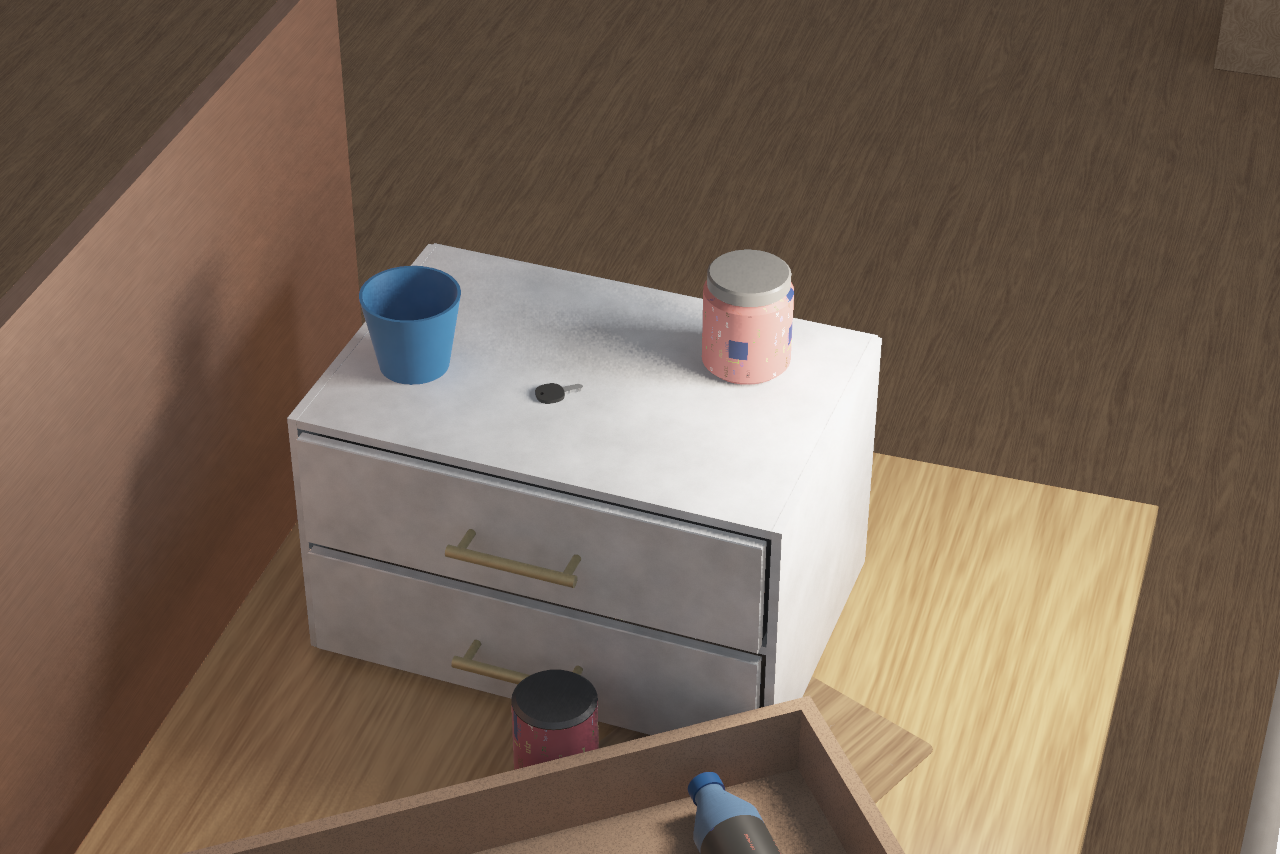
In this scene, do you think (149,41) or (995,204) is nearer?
(995,204)

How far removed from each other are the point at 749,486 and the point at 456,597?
29.7cm

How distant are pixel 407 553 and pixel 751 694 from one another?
0.329 meters

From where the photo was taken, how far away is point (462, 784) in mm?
2065

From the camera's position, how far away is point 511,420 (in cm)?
215.3

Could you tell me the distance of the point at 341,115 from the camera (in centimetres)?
251.3

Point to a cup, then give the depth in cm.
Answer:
[411, 321], 213.9 cm

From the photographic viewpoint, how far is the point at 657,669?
2154 mm

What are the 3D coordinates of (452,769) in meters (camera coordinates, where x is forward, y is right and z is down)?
(2.185, -0.167, 0.304)

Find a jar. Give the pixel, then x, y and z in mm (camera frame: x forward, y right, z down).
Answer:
[747,317], at (2146, 94, -96)

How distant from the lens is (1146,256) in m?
4.172

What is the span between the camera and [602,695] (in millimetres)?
2197

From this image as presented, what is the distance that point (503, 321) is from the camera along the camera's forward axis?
2275mm

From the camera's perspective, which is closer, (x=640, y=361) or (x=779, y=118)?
(x=640, y=361)

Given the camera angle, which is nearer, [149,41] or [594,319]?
[594,319]

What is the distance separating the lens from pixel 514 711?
2.092 m

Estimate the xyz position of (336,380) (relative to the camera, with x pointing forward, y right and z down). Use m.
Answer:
(2.200, -0.272, -0.042)

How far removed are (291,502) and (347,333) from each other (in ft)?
0.651

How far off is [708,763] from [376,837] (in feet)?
0.975
